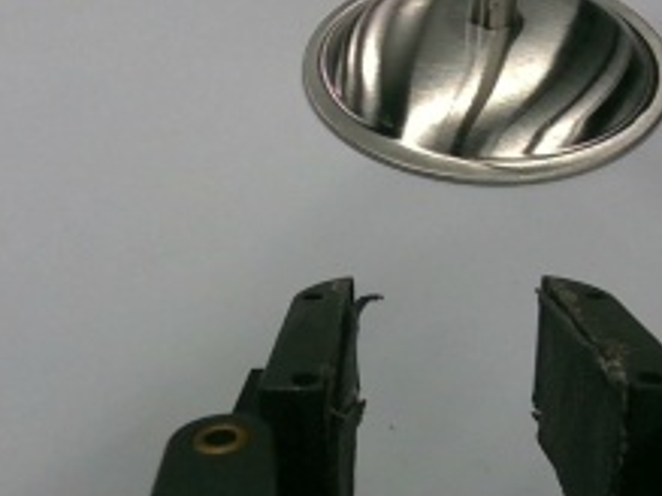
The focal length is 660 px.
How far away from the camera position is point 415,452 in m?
0.160

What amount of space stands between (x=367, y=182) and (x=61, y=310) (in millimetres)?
104

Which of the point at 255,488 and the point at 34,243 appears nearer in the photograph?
the point at 255,488

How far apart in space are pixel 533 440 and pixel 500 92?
0.436 feet

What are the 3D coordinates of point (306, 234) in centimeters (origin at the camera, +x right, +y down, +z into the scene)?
(-0.7, -0.4, 21.3)

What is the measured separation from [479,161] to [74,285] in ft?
0.442

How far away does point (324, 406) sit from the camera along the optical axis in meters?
0.074

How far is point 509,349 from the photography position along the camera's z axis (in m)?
0.177

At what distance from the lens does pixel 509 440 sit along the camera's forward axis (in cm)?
16.0

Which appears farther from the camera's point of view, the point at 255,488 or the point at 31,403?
the point at 31,403

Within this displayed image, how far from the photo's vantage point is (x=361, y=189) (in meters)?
0.226

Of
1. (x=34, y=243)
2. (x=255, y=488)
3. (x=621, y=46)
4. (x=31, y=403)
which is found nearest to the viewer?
(x=255, y=488)

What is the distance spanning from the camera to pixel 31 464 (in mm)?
167

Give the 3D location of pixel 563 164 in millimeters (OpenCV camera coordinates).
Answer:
(80, -29, 220)

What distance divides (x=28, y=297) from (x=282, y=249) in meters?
0.076

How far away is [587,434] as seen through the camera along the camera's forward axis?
7.7cm

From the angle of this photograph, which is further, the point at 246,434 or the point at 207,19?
the point at 207,19

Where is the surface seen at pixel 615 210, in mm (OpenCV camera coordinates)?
(94, -13, 210)

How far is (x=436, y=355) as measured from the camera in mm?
178

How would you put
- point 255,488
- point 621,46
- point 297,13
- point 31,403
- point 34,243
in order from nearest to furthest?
point 255,488
point 31,403
point 34,243
point 621,46
point 297,13

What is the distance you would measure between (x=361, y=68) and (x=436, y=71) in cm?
3.0

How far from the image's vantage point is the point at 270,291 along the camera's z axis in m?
0.198

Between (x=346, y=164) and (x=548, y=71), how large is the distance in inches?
3.40
